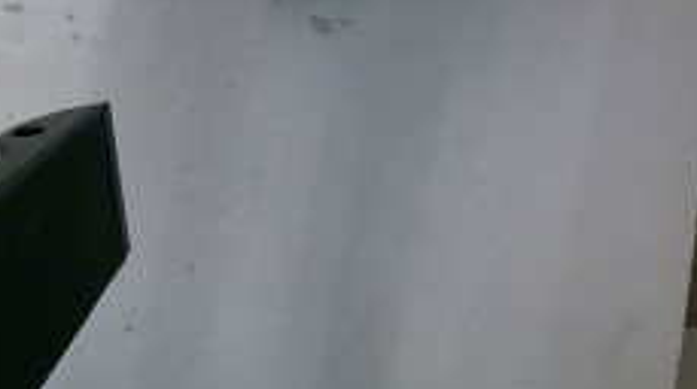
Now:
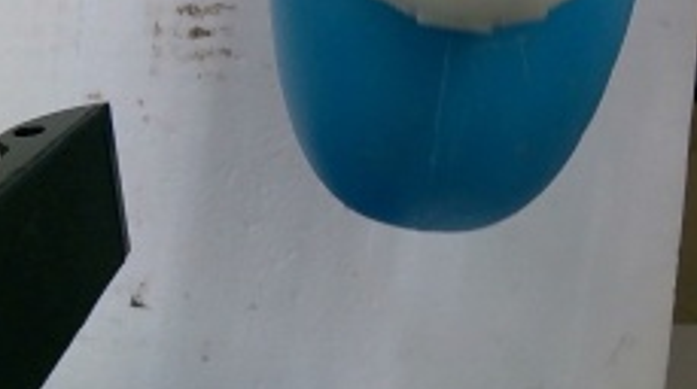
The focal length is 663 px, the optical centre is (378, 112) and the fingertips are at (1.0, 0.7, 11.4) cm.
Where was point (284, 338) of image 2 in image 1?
[227, 308]
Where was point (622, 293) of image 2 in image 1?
[630, 267]
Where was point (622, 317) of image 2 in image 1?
[628, 298]
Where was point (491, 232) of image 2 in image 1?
[480, 188]
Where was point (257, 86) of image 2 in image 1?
[211, 4]
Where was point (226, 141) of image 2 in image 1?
[170, 68]
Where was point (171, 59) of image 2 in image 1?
out of view
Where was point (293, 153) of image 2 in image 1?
[250, 85]
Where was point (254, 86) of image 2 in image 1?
[207, 4]
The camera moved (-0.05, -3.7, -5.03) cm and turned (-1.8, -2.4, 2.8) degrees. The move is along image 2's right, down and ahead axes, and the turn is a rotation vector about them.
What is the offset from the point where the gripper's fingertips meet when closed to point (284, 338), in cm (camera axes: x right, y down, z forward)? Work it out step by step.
In image 1: (227, 308)
Lens distortion: small
With the camera's turn undone = (227, 308) rotated by (1.8, 2.4, -2.8) degrees = (266, 290)
Disparity in y = 290 − 338 = -48 px
Pixels from centre = 290 − 112 = 178 px
Depth = (focal length × move down − pixels from centre × move ahead) / disparity = (663 × (-3.7) − 178 × (-5.03)) / (-48) = (-2453.1 − (-895.34)) / (-48) = -1557.76 / (-48) = 32.5 cm
Right of the camera = (x − centre x) × depth / focal length = (284 − 378) × 32.5 / 663 = -4.6 cm
Down from the camera = (y − centre y) × depth / focal length = (338 − 112) × 32.5 / 663 = 11.1 cm
Offset = (right, down, depth) − fingertips = (-4.6, 11.1, 32.5) − (1.0, 0.7, 11.4) = (-5.6, 10.4, 21.1) cm
Between the fingers? no
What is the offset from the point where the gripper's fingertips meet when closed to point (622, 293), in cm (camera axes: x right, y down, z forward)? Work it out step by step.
In image 1: (630, 267)
Lens distortion: small
With the camera's turn undone = (630, 267) rotated by (1.8, 2.4, -2.8) degrees = (667, 234)
Disparity in y = 234 − 293 = -59 px
Pixels from centre = 234 − 112 = 122 px
Depth = (focal length × move down − pixels from centre × move ahead) / disparity = (663 × (-3.7) − 122 × (-5.03)) / (-59) = (-2453.1 − (-613.66)) / (-59) = -1839.44 / (-59) = 31.2 cm
Right of the camera = (x − centre x) × depth / focal length = (622 − 378) × 31.2 / 663 = 11.5 cm
Down from the camera = (y − centre y) × depth / focal length = (293 − 112) × 31.2 / 663 = 8.5 cm
Offset = (right, down, depth) − fingertips = (11.5, 8.5, 31.2) − (1.0, 0.7, 11.4) = (10.5, 7.8, 19.8) cm
Between the fingers? no
